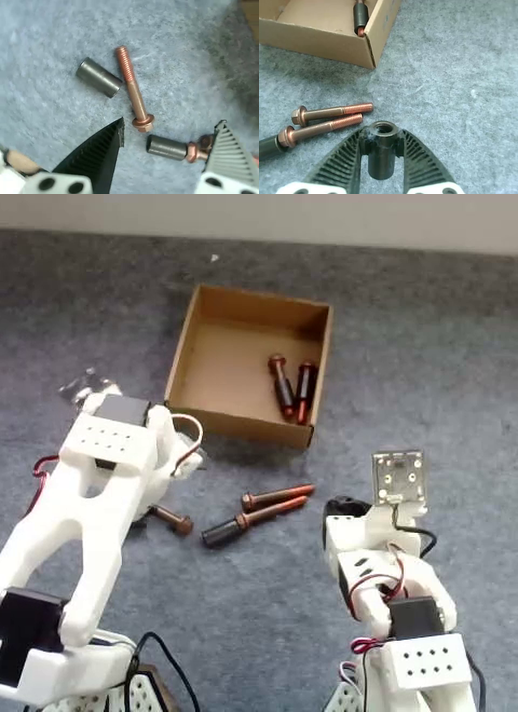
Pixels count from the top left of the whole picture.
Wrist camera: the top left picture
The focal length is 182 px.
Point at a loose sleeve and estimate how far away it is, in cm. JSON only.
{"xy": [98, 77], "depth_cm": 13.9}
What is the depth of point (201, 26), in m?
0.138
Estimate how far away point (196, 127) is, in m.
0.174
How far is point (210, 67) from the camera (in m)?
0.150
